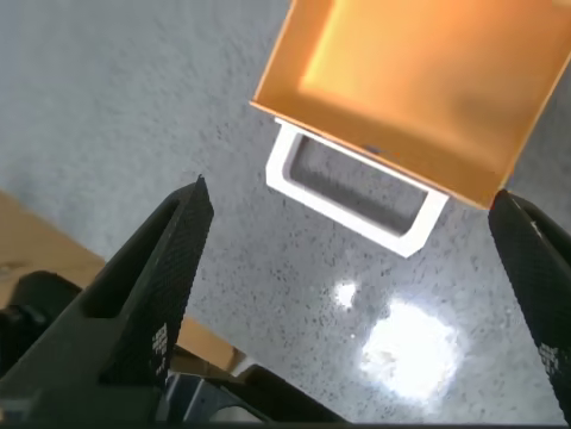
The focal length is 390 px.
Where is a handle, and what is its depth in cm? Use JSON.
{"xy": [403, 243], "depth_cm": 29.6}
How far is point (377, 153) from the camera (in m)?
0.300
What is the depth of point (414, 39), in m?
0.316
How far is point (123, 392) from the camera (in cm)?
6.1
